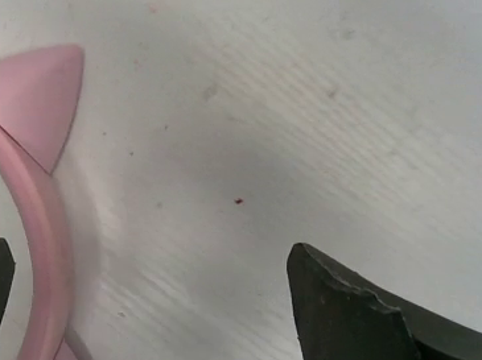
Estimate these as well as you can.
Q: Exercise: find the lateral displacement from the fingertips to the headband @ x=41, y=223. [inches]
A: 1.7 in left
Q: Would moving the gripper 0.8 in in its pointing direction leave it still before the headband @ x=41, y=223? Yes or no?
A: yes
